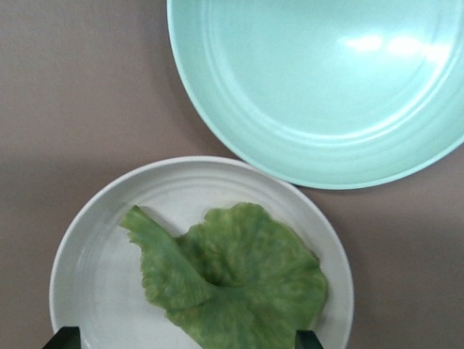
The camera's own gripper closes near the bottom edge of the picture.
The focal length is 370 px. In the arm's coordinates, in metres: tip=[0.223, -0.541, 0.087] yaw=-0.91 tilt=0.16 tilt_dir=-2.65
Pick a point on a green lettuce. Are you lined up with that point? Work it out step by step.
Green lettuce: at (239, 280)
Going straight down, the gripper lands at: (197, 282)
Offset right in the picture ≈ 0.026 m
Offset up in the picture ≈ -0.004 m
Picture right, in the arm's axes = (cos(yaw), sin(yaw)) = (cos(-0.91), sin(-0.91)) = (0.614, -0.790)
Picture up, in the arm's axes = (-sin(yaw), cos(yaw)) = (0.790, 0.614)
Move = offset right × picture right + offset up × picture up = 0.026 × (0.614, -0.790) + (-0.004) × (0.790, 0.614) = (0.013, -0.023) m
Target = tip + move = (0.223, -0.541) + (0.013, -0.023) = (0.236, -0.564) m
Length of the move = √(0.013² + (-0.023)²) = 0.026 m
Lined up (within 0.02 m)? 0.026 ≥ 0.02, so no
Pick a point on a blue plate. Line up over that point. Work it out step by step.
Blue plate: at (336, 83)
Going straight down, the gripper lands at: (197, 282)
Offset right in the picture ≈ 0.085 m
Offset up in the picture ≈ 0.119 m
Picture right, in the arm's axes = (cos(yaw), sin(yaw)) = (cos(-0.91), sin(-0.91)) = (0.614, -0.790)
Picture up, in the arm's axes = (-sin(yaw), cos(yaw)) = (0.790, 0.614)
Move = offset right × picture right + offset up × picture up = 0.085 × (0.614, -0.790) + 0.119 × (0.790, 0.614) = (0.146, 0.006) m
Target = tip + move = (0.223, -0.541) + (0.146, 0.006) = (0.369, -0.535) m
Length of the move = √(0.146² + 0.006²) = 0.146 m
Lined up to begin with (within 0.02 m)? 0.146 ≥ 0.02, so no
